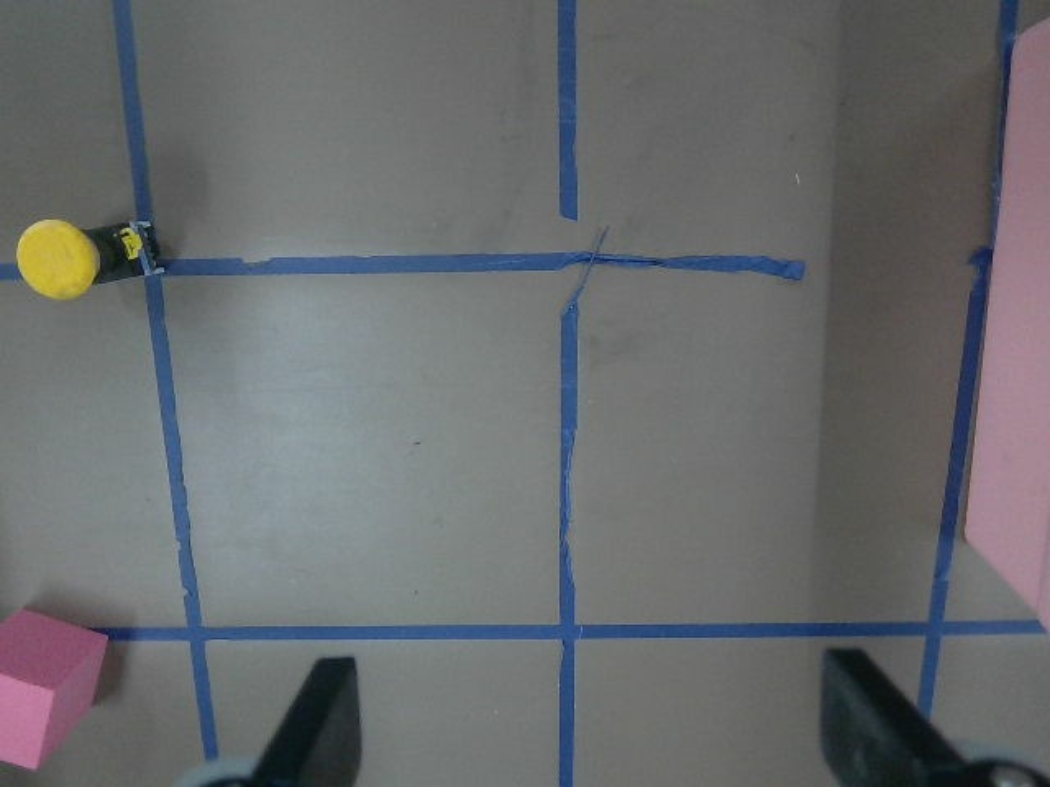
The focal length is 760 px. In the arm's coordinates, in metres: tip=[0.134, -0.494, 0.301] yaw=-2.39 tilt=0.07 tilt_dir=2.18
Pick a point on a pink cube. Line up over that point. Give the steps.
Pink cube: at (50, 656)
Spot straight below the gripper: (556, 407)
Error right in the image ≈ -0.312 m
Error up in the image ≈ -0.144 m
Image right, in the arm's axes = (cos(yaw), sin(yaw)) = (cos(-2.39), sin(-2.39)) = (-0.731, -0.683)
Image up, in the arm's axes = (-sin(yaw), cos(yaw)) = (0.683, -0.731)
Move = error right × image right + error up × image up = -0.312 × (-0.731, -0.683) + (-0.144) × (0.683, -0.731) = (0.130, 0.318) m
Target = tip + move = (0.134, -0.494) + (0.130, 0.318) = (0.264, -0.176) m
Distance to move = √(0.130² + 0.318²) = 0.344 m
Lined up to begin with (within 0.02 m)? 0.344 ≥ 0.02, so no
